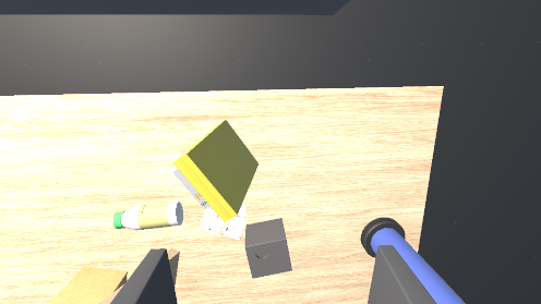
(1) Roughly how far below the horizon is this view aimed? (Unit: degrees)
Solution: 76
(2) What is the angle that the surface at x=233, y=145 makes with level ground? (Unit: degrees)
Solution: 77
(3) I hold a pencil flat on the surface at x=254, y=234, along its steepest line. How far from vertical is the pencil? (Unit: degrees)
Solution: 0
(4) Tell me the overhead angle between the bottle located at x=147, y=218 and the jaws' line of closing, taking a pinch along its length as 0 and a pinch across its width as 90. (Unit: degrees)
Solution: 5
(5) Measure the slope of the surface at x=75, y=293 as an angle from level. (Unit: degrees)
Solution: 90
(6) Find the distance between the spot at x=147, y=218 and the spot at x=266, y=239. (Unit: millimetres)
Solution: 211
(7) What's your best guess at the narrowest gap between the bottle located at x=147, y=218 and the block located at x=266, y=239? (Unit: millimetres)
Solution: 119
